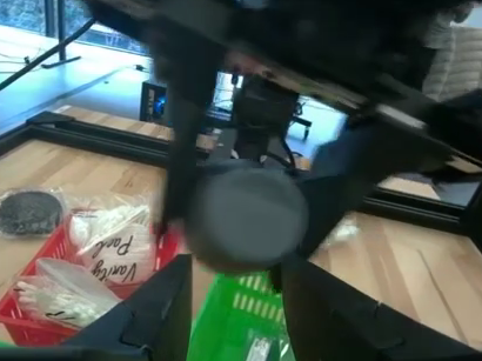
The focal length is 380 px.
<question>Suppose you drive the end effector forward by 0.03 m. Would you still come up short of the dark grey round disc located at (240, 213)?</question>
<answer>no</answer>
